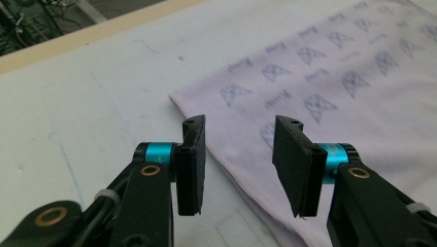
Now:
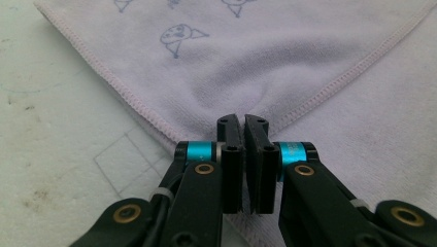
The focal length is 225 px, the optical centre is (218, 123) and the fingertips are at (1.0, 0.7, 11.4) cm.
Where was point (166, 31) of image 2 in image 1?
[264, 128]
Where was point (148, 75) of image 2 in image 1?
[254, 165]
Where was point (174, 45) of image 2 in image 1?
[271, 141]
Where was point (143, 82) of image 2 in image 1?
[250, 169]
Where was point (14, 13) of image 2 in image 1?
[148, 94]
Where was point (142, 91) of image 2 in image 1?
[250, 176]
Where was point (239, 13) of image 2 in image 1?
[320, 121]
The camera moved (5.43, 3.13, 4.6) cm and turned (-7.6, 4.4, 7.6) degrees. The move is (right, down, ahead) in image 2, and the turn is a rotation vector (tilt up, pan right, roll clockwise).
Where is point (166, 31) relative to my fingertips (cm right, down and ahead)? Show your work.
Same point in image 1: (264, 128)
Lens distortion: small
Corrected for the turn = (264, 128) rotated by (7.6, -4.4, -7.6) degrees = (245, 93)
Shift in x = 245 - 166 = 79 px
Pixels from centre = 245 - 218 = 27 px
Depth = (focal length * move right - pixels from centre * move ahead) / shift = (225 * 5.43 - 27 * 4.6) / 79 = (1221.75 - 124.2) / 79 = 1097.55 / 79 = 13.9 cm
Right of the camera = (x - centre x) * depth / focal length = (166 - 218) * 13.9 / 225 = -3.2 cm
Down from the camera = (y - centre y) * depth / focal length = (31 - 123) * 13.9 / 225 = -5.7 cm
From the fingertips = (right, down, depth) - fingertips = (-3.2, -5.7, 13.9) - (1.0, 0.7, 11.4) = (-4.2, -6.4, 2.5) cm
Is that point where the fingertips would close? no
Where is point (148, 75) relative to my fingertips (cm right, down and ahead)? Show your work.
Same point in image 1: (254, 165)
Lens distortion: small
Corrected for the turn = (254, 165) rotated by (7.6, -4.4, -7.6) degrees = (239, 131)
Shift in x = 239 - 148 = 91 px
Pixels from centre = 239 - 218 = 21 px
Depth = (focal length * move right - pixels from centre * move ahead) / shift = (225 * 5.43 - 21 * 4.6) / 91 = (1221.75 - 96.6) / 91 = 1125.15 / 91 = 12.4 cm
Right of the camera = (x - centre x) * depth / focal length = (148 - 218) * 12.4 / 225 = -3.9 cm
Down from the camera = (y - centre y) * depth / focal length = (75 - 123) * 12.4 / 225 = -2.6 cm
From the fingertips = (right, down, depth) - fingertips = (-3.9, -2.6, 12.4) - (1.0, 0.7, 11.4) = (-4.9, -3.3, 1.0) cm
Is that point where the fingertips would close? no
